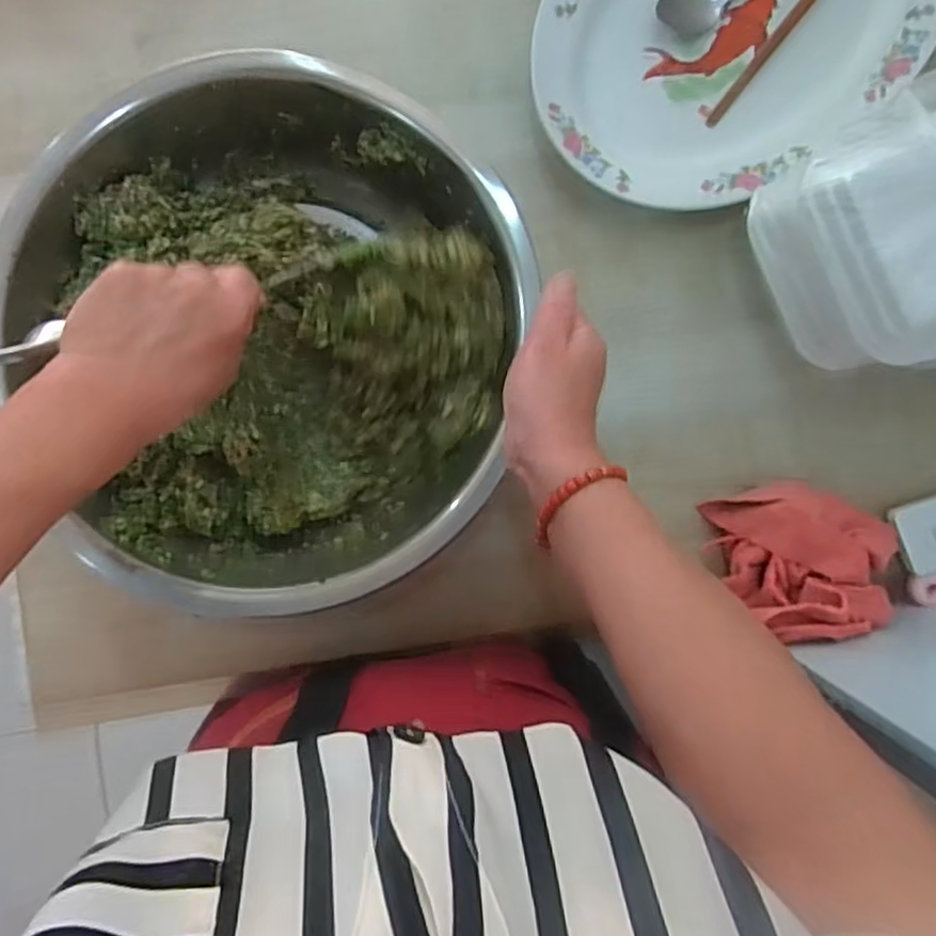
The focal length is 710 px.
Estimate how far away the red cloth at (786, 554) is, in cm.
48.9
